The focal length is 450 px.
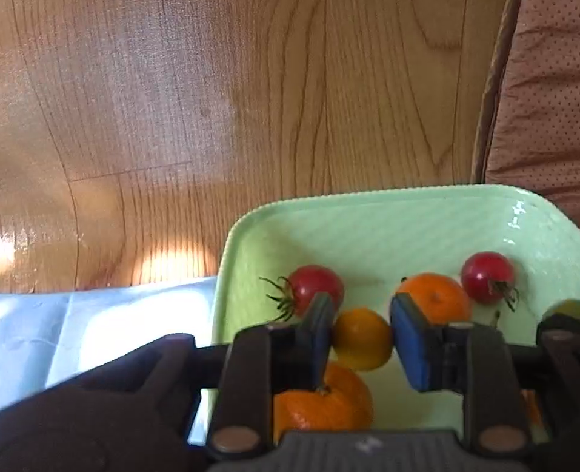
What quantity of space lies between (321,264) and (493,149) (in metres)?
0.148

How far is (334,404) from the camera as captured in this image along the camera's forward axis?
6.00 inches

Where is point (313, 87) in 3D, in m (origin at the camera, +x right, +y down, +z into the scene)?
(0.013, -0.089, 0.261)

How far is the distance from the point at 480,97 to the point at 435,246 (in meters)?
0.116

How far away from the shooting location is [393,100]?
0.272 metres

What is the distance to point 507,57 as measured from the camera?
24.6 cm

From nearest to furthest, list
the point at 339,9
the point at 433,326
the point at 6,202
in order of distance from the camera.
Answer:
the point at 433,326, the point at 339,9, the point at 6,202

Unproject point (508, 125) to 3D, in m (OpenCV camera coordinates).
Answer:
(0.146, -0.074, 0.272)

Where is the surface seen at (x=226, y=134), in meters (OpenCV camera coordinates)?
(-0.040, -0.062, 0.275)

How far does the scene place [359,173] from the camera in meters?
0.302

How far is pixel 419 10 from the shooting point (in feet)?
0.767

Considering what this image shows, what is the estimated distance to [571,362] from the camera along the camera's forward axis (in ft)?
0.250

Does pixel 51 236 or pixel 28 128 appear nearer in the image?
pixel 28 128

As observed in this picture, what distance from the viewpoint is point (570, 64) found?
9.48 inches

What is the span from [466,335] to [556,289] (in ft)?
0.451

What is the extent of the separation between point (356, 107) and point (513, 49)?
10.9 cm

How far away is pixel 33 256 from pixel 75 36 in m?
0.155

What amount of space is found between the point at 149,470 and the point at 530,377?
78 mm

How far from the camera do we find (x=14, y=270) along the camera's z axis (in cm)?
28.0

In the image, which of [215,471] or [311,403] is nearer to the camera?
[215,471]

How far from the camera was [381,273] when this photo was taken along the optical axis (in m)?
0.247

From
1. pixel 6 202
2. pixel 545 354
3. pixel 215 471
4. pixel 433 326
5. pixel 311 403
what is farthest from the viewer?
pixel 6 202
